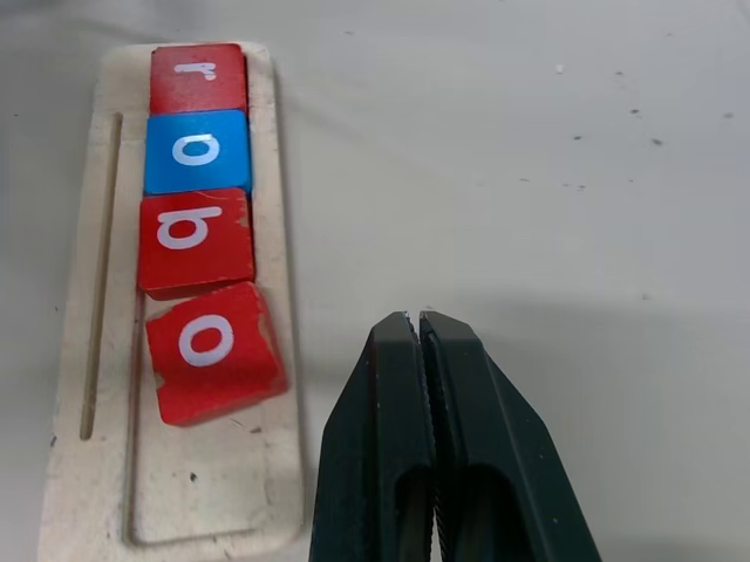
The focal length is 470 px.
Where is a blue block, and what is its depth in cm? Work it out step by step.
Position in the image: (196, 151)
Opposite edges: (146, 153), (248, 152)
Apparent span = sqrt((248 - 146)^2 + (153 - 152)^2) = 102 px
Real span: about 3.2 cm
Distance from the camera = focal length * real span / apparent span = 470 * 3.2 / 102 = 14.7 cm
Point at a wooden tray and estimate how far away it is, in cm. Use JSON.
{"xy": [142, 491], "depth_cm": 11.3}
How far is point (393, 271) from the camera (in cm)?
14.6
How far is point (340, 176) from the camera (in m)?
0.160
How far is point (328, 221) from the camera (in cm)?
15.2
